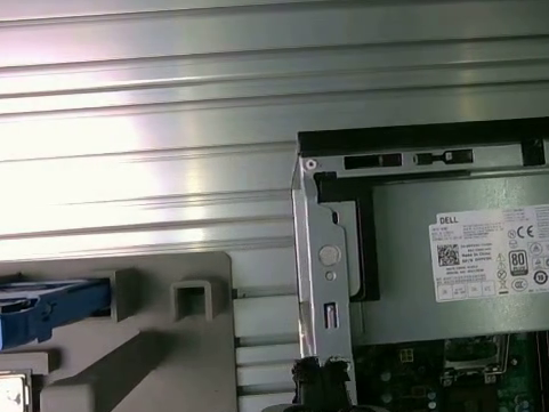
Measured point to point, the spot at pixel (x=210, y=86) and the grey holder seen at (x=156, y=380) are 0.246 m apart.
Seen from the camera, the grey holder seen at (x=156, y=380) lies at a depth of 0.364 m.
The direct distance between the disk seen at (x=35, y=314) and the spot at pixel (x=500, y=274) works out to 0.234 m.
Comparing the disk seen at (x=35, y=314) and the spot at pixel (x=445, y=26), the more distant object is the spot at pixel (x=445, y=26).
The depth of the spot at pixel (x=172, y=202) is 0.379 m.
